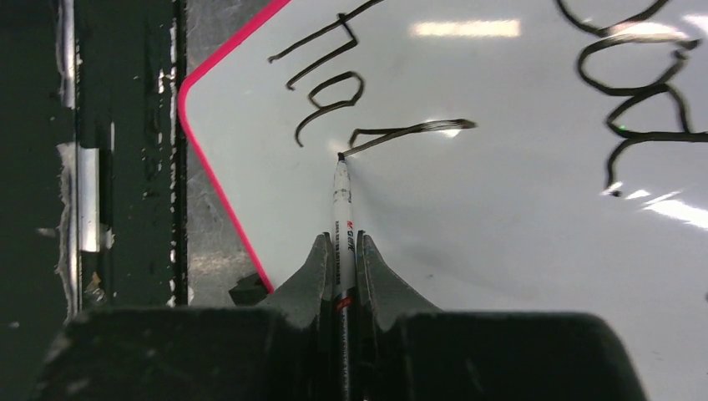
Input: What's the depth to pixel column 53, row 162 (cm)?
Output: 23.2
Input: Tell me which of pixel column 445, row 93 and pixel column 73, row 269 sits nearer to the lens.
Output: pixel column 445, row 93
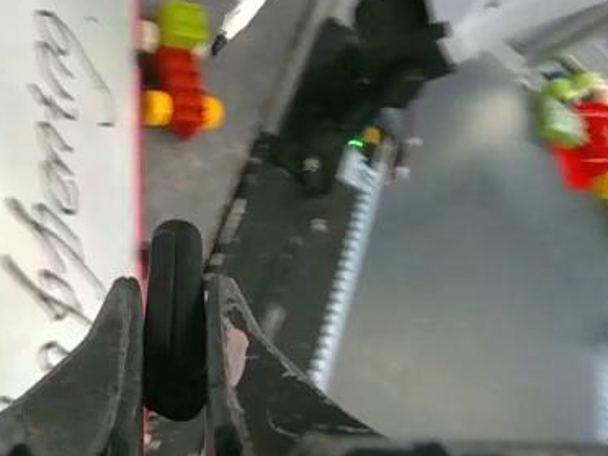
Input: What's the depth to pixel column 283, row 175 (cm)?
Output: 62.3
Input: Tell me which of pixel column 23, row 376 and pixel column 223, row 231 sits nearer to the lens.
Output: pixel column 23, row 376
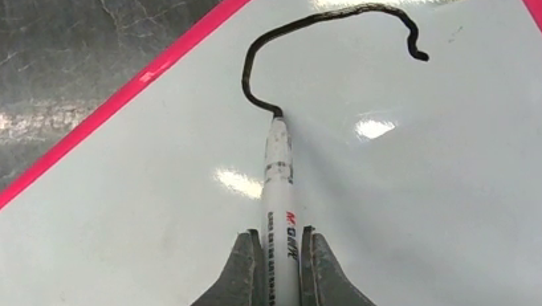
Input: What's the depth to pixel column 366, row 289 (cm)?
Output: 19.1
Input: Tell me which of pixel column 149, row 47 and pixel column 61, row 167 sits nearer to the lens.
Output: pixel column 61, row 167
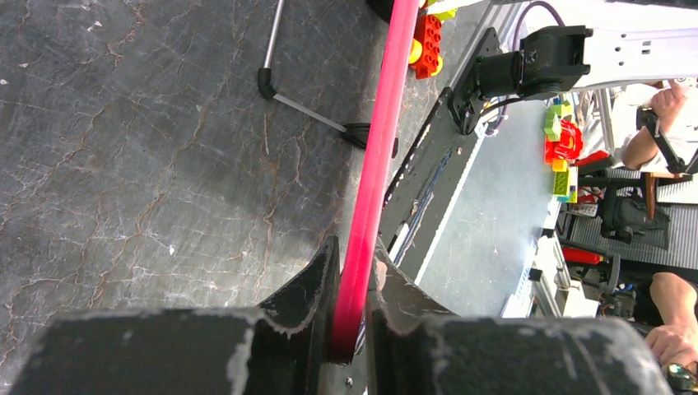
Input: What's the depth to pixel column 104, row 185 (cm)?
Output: 22.4
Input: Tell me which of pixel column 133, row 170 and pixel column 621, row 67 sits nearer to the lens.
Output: pixel column 133, row 170
